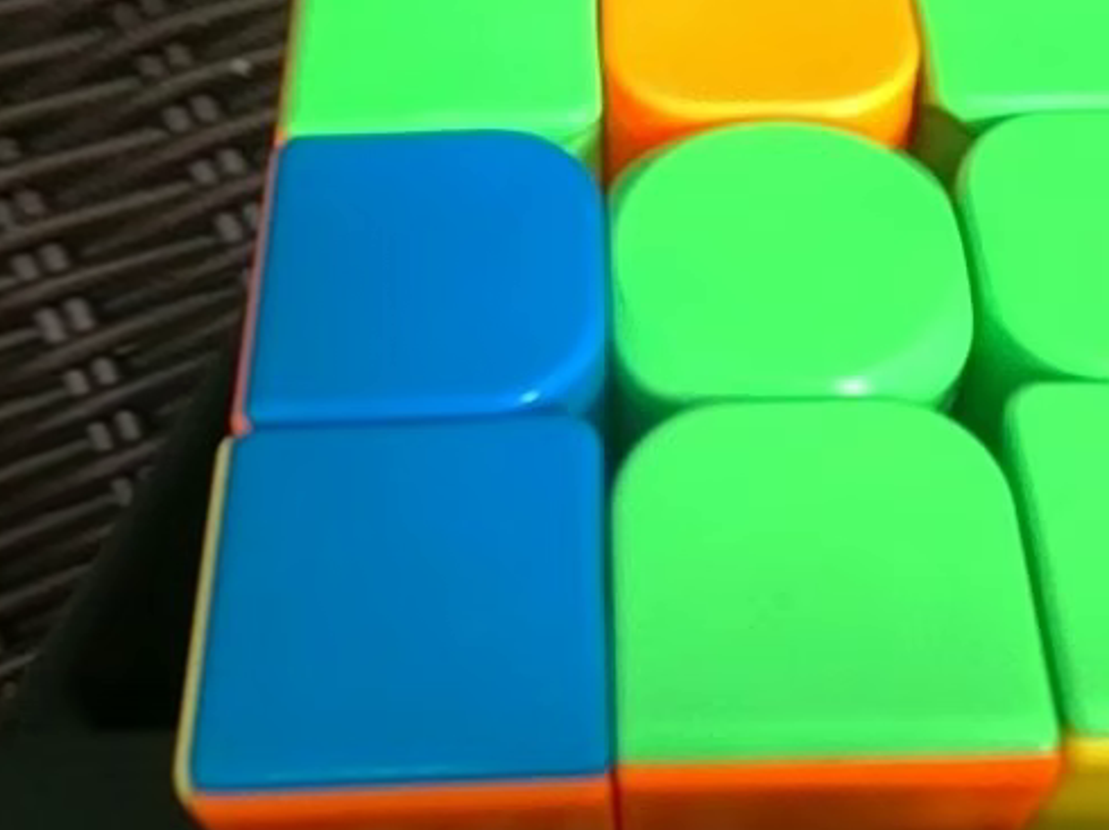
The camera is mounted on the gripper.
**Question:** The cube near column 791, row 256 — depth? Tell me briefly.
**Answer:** 7.7 cm, roughly.

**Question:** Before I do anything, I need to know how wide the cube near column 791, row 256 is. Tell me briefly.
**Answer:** 1.8 cm, roughly.

